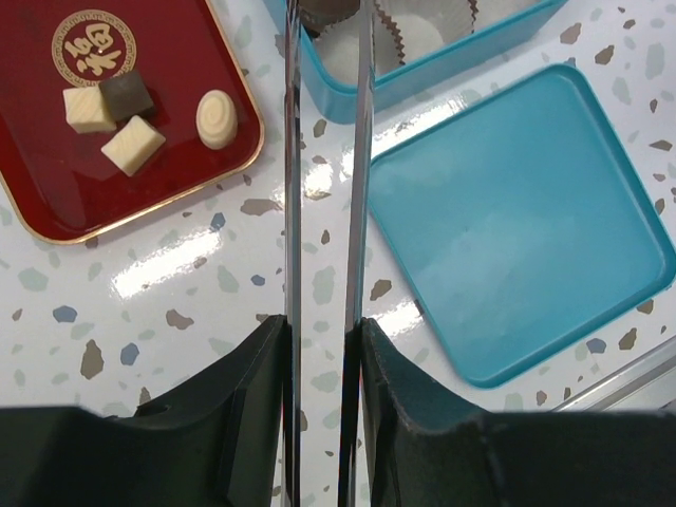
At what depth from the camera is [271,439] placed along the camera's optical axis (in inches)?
4.04

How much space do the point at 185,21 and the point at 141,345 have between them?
8.94 inches

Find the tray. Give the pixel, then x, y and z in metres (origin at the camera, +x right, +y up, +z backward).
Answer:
(42, 201), at (-0.204, 0.038, -0.275)

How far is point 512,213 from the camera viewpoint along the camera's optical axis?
0.30 m

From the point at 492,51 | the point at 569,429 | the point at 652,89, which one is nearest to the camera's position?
the point at 569,429

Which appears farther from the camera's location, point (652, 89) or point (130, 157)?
point (652, 89)

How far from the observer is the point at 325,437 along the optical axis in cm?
29.2

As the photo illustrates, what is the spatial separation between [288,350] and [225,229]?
175 millimetres

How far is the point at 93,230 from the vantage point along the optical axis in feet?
0.90

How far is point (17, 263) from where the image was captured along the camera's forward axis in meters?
0.28

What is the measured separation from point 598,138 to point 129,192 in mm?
343

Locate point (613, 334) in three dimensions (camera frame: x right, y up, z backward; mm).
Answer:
(203, -59, -308)

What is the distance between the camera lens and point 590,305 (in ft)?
1.00

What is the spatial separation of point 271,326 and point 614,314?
0.29 meters

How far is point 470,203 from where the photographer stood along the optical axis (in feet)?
0.98

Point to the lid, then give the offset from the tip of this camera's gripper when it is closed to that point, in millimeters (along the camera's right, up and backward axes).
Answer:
[518,222], offset (136, 50, -154)

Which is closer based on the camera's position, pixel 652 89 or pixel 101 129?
pixel 101 129

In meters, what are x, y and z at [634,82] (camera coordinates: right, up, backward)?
(0.221, 0.133, -0.311)

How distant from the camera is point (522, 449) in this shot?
0.104ft
